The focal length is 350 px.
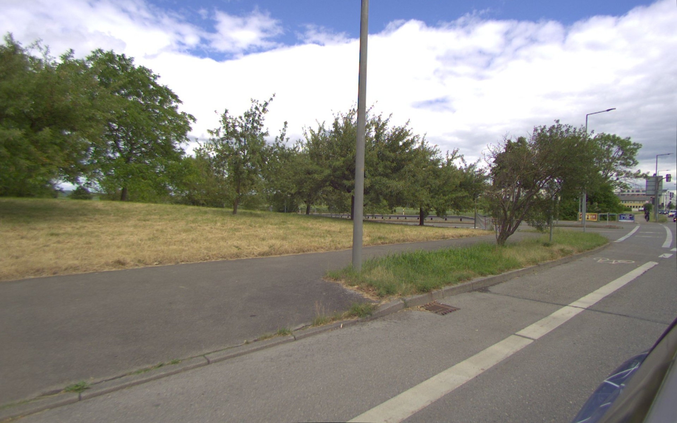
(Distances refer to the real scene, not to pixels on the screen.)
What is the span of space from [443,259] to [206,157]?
421 inches

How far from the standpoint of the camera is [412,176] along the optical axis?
71.1 ft

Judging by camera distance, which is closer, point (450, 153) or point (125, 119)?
point (125, 119)

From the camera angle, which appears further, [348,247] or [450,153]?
[450,153]

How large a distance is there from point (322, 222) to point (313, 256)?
7.09 metres

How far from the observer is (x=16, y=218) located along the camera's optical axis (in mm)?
9728

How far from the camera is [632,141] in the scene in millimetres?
50931

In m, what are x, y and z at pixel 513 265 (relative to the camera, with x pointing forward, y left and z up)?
(8.06, -4.14, -1.30)

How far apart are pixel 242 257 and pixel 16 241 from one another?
4.66 m

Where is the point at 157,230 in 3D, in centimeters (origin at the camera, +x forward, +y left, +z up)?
(1013, 509, -65)

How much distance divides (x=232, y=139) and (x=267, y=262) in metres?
9.39

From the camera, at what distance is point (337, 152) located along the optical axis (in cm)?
1763

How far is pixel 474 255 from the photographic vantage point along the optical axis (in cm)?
820

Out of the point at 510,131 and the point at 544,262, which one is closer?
the point at 544,262

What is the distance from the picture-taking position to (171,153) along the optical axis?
79.5ft

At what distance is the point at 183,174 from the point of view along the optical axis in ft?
72.5

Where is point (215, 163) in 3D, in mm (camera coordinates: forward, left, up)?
(14767, 5008, 1803)

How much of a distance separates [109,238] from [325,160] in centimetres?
1082

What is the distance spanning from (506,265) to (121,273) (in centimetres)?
799

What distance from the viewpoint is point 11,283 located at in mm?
5551

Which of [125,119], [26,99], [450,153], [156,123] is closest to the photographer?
[26,99]

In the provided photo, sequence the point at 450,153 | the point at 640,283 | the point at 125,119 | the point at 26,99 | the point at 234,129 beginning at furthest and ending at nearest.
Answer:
the point at 450,153, the point at 125,119, the point at 234,129, the point at 26,99, the point at 640,283

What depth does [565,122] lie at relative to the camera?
398 inches
